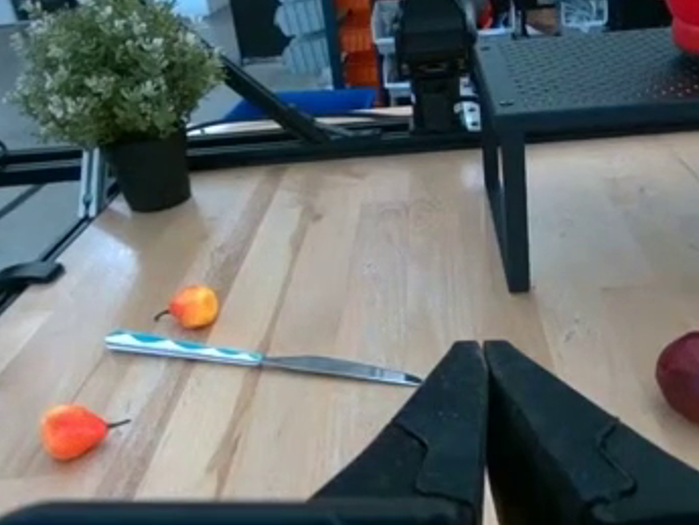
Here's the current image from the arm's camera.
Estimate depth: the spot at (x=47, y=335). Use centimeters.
51.2 cm
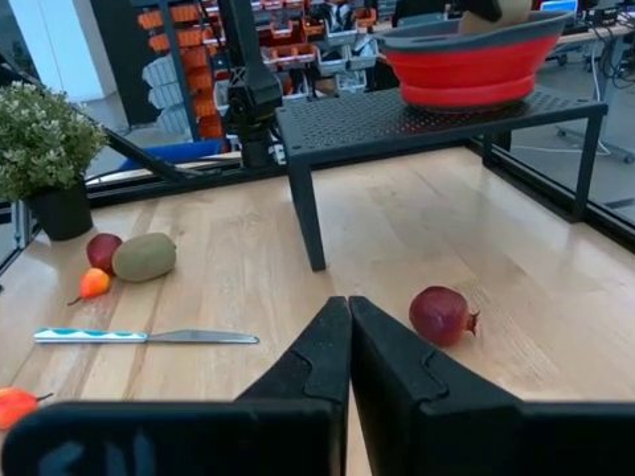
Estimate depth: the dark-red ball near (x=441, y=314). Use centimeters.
33.9 cm
